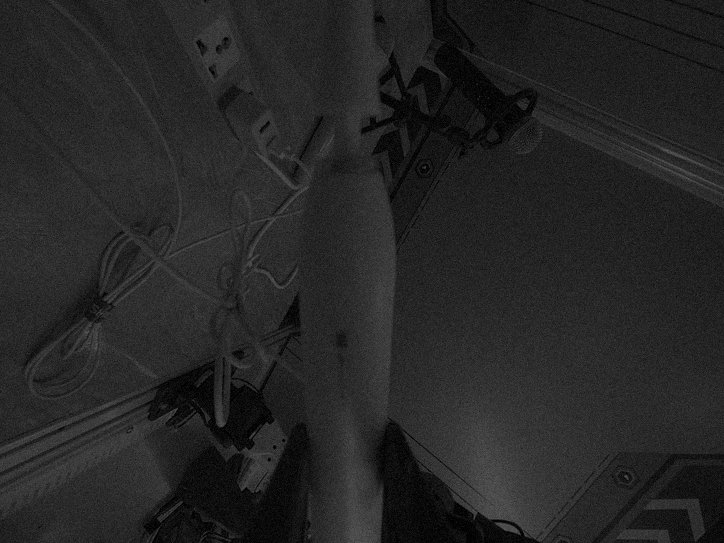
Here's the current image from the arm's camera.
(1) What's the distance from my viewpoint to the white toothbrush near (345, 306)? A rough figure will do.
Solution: 66 millimeters.
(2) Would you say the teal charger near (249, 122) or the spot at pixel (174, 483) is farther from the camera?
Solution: The spot at pixel (174, 483).
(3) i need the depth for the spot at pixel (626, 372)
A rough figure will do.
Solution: 642 millimeters.
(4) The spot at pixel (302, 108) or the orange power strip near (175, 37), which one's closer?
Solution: The orange power strip near (175, 37).
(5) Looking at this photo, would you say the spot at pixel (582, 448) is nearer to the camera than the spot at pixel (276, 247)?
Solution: No.
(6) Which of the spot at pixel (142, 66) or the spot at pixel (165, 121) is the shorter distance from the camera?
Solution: The spot at pixel (142, 66).
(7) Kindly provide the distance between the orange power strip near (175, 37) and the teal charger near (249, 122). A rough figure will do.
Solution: 69 millimeters.
